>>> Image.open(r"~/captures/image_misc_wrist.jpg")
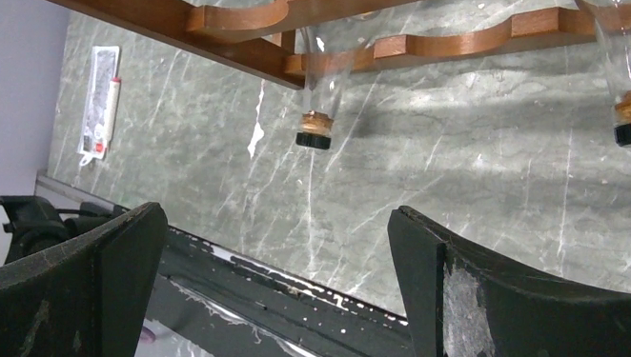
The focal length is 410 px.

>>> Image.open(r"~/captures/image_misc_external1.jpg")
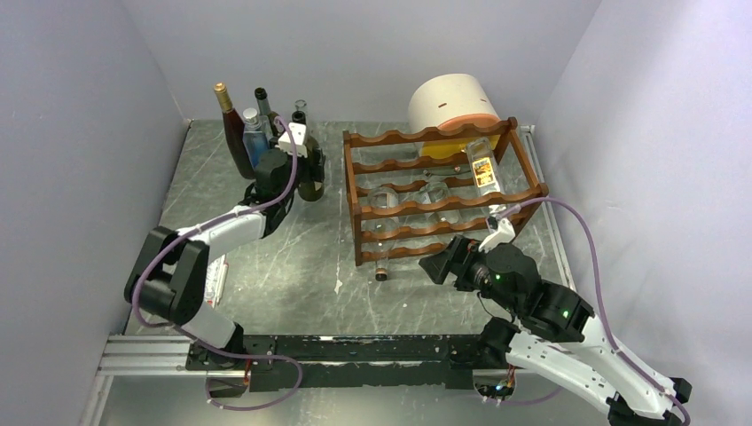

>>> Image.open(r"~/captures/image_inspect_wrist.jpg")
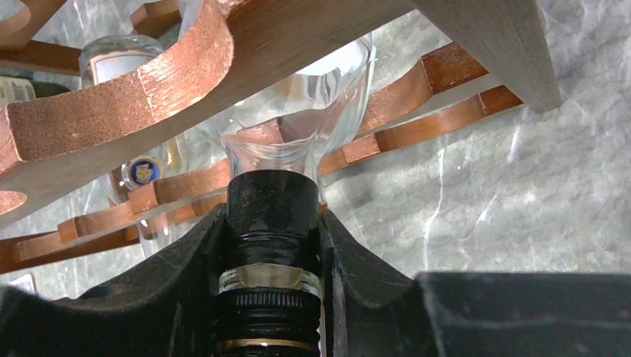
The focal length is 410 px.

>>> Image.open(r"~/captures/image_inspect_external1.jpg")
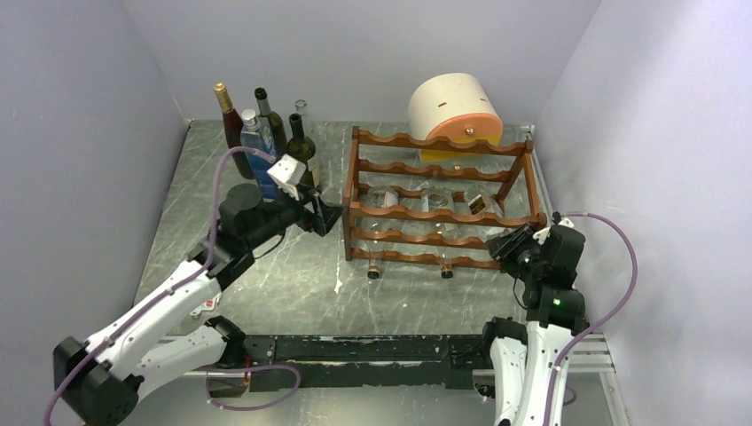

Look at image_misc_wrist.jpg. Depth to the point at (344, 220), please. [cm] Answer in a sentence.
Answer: Along the camera's viewing axis, the point at (344, 220) is 37.3 centimetres out.
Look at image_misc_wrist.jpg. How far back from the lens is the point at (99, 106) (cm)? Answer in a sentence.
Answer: In camera coordinates, the point at (99, 106) has a depth of 62.2 centimetres.
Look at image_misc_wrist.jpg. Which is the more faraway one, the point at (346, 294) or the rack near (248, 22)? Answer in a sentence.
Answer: Of the point at (346, 294) and the rack near (248, 22), the more remote from the camera is the point at (346, 294).
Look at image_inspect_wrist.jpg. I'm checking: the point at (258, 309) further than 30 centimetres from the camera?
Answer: no
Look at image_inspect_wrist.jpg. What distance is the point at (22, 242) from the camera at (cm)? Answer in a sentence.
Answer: Relative to the camera, the point at (22, 242) sits at a depth of 33.0 centimetres.
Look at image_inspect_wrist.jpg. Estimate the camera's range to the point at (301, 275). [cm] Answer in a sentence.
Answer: Relative to the camera, the point at (301, 275) sits at a depth of 12.0 centimetres.
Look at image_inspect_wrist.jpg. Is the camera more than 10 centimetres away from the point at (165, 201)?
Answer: yes
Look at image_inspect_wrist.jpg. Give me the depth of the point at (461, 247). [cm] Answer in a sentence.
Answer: The depth of the point at (461, 247) is 29.8 centimetres.
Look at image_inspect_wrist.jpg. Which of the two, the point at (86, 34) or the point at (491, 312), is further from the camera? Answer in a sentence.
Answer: Comparing the point at (86, 34) with the point at (491, 312), the object at greater depth is the point at (86, 34).
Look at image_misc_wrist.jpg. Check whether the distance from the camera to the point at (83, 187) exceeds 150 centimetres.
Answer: no
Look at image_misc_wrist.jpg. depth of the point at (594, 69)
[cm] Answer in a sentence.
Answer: The distance from the camera to the point at (594, 69) comes out to 27.5 centimetres.
